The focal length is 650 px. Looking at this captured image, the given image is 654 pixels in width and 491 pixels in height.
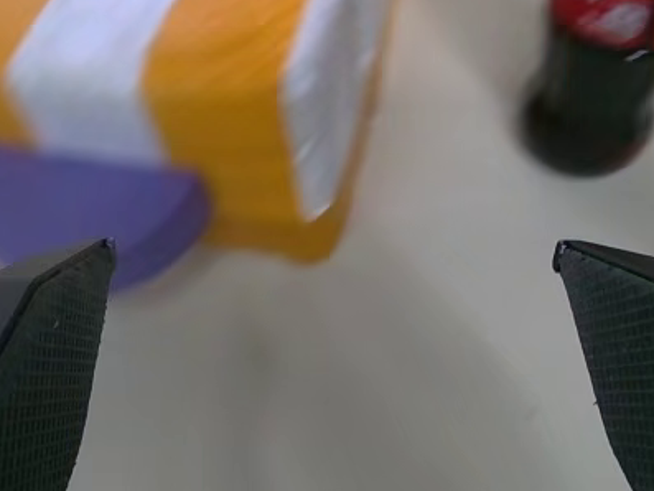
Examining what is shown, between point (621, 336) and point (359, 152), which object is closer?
point (621, 336)

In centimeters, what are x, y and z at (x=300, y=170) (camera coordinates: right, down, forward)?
(-1.0, -2.7, 23.3)

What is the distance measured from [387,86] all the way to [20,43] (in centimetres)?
16.5

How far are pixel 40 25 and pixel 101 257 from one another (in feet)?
0.553

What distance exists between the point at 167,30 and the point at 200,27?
1.2cm

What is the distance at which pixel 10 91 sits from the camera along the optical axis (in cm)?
22.6

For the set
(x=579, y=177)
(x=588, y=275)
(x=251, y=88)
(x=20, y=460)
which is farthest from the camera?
(x=579, y=177)

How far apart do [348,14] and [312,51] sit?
0.112 ft

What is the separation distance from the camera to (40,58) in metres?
0.216

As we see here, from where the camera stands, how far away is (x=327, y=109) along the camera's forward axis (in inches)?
8.70

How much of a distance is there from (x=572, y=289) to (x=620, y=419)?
21 mm

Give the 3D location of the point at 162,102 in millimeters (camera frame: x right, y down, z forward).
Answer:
(-55, -48, 212)

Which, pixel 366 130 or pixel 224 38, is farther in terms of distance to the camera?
pixel 366 130

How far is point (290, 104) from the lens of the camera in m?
0.207

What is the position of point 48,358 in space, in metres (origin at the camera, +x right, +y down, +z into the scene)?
(-0.032, 0.013, 0.073)

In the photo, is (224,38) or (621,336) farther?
(224,38)

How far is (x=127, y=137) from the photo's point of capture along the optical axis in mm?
231

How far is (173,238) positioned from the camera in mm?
229

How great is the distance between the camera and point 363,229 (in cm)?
27.3

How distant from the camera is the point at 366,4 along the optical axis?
25.3cm

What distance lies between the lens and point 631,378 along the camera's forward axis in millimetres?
86

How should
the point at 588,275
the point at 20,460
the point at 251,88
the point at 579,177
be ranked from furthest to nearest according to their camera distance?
the point at 579,177 → the point at 251,88 → the point at 588,275 → the point at 20,460
